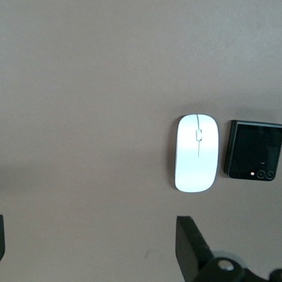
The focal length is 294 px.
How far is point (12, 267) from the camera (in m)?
0.436
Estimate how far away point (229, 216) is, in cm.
44.3
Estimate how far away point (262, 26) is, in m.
0.401
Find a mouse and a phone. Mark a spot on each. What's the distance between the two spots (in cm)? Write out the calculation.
Mouse: pixel (196, 153), depth ~ 40.1 cm
Phone: pixel (252, 151), depth ~ 41.8 cm
Offset across the image ~ 8.6 cm
Depth offset = 41.8 - 40.1 = 1.7 cm
Distance = sqrt(offset across the image**2 + depth offset**2) = sqrt(8.6**2 + 1.7**2) = 8.8 cm
